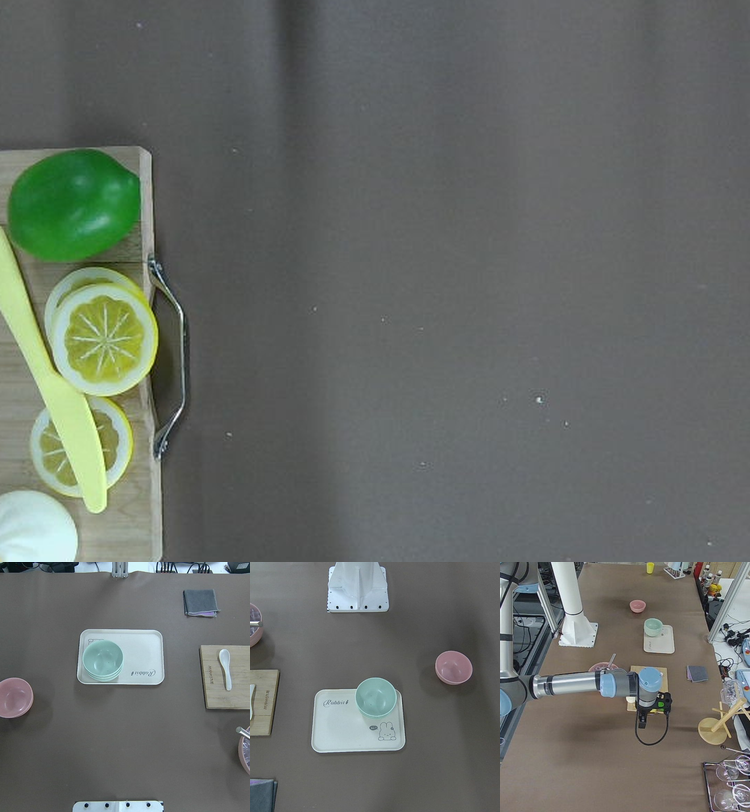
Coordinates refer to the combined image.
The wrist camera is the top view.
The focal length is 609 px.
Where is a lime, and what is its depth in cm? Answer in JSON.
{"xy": [74, 203], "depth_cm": 29.4}
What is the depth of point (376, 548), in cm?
35.0
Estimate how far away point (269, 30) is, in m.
0.347
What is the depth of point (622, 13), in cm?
33.4
